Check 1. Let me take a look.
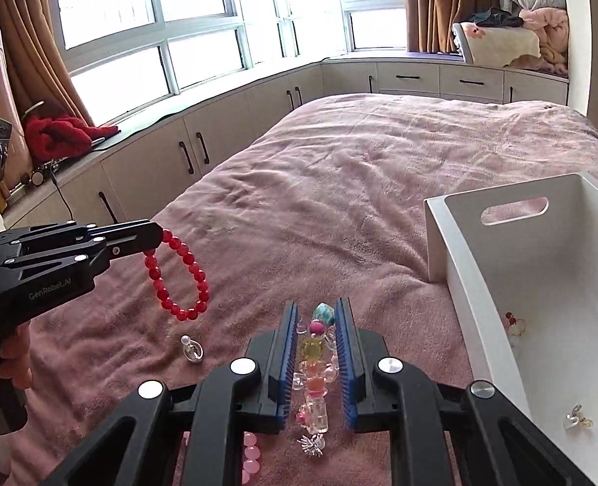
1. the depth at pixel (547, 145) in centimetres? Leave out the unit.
36.9
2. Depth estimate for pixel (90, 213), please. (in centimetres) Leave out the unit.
75.6
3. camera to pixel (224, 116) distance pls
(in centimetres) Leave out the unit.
112.7
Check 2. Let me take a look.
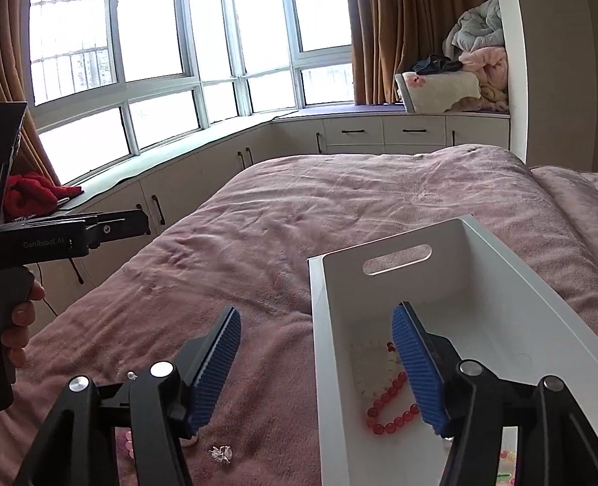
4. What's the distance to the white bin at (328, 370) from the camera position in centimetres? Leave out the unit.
18.3
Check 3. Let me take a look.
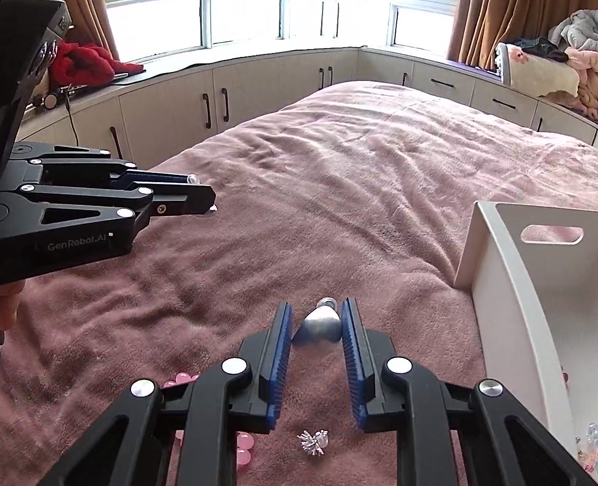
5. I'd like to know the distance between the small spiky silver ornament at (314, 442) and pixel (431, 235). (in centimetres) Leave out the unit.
24.1
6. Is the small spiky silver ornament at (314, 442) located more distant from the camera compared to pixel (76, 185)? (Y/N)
Y
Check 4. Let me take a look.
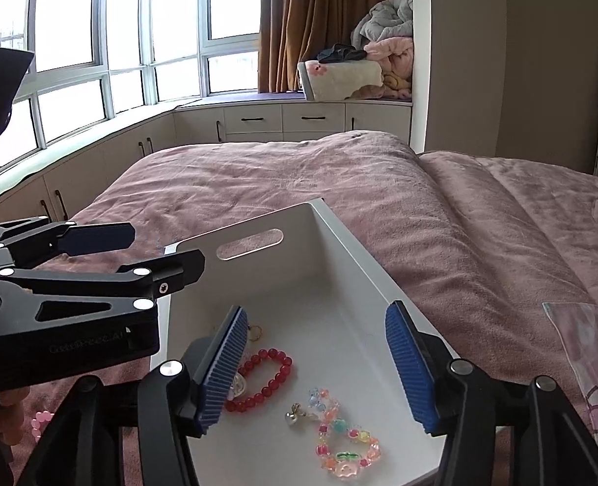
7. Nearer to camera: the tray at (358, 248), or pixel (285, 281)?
tray at (358, 248)
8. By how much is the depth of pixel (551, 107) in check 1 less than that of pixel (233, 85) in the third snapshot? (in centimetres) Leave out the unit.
53.9
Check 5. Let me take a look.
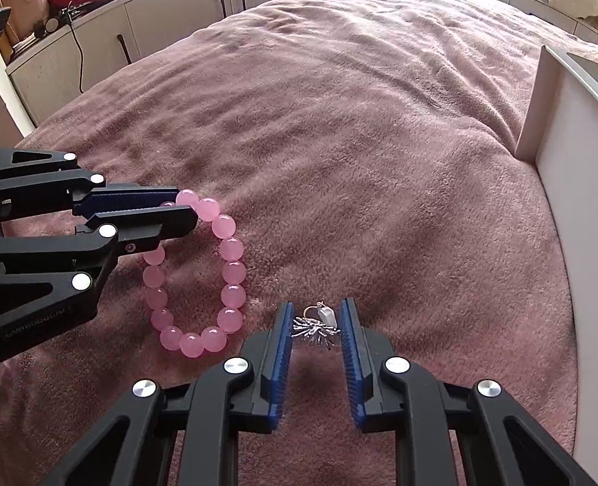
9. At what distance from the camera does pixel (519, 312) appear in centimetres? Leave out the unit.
12.0
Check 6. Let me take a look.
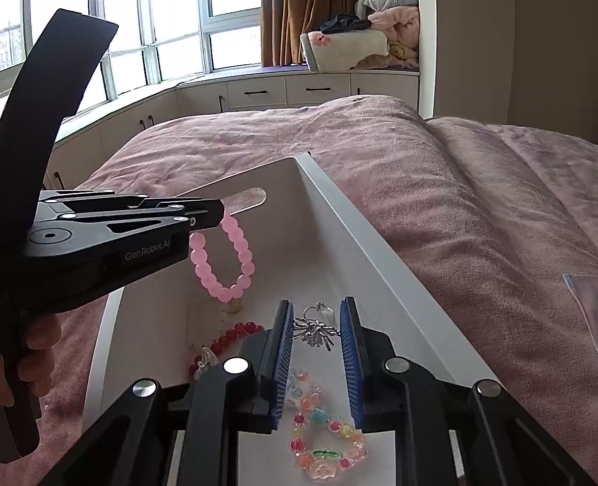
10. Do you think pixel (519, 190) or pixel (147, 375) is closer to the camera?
pixel (147, 375)
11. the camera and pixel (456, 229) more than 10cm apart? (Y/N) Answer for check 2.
Y
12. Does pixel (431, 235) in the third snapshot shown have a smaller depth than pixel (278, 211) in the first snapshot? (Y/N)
Y
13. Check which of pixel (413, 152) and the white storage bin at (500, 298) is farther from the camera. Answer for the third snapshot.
pixel (413, 152)
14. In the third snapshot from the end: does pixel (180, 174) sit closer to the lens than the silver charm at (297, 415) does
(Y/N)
N
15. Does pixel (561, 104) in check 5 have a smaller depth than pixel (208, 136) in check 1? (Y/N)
Y
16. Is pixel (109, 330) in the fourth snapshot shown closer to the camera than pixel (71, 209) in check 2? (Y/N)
Y
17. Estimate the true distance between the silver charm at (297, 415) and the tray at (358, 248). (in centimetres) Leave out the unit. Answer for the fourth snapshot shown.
15.5
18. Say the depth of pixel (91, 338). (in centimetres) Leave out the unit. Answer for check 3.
21.5
